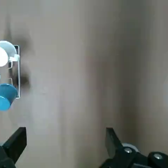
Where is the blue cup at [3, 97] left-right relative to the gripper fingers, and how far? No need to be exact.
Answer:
23 centimetres to the left
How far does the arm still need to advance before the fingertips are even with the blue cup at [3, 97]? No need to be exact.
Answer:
28 centimetres
